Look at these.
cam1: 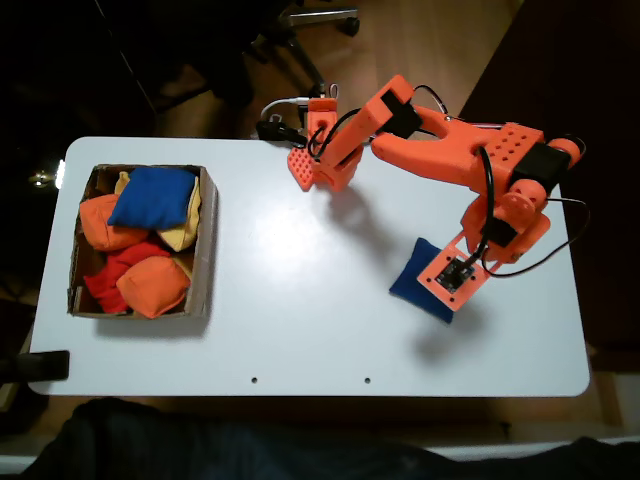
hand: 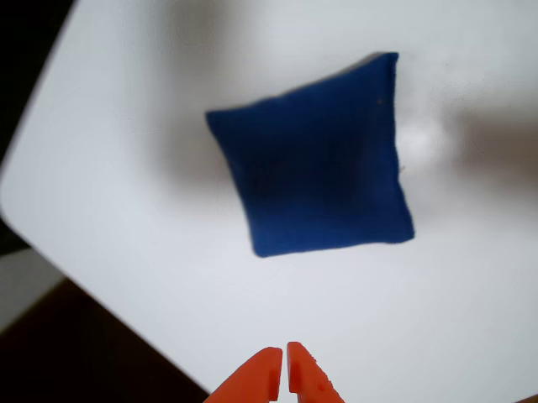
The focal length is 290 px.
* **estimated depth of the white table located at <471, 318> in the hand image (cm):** 22.7
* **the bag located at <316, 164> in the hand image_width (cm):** 11.2
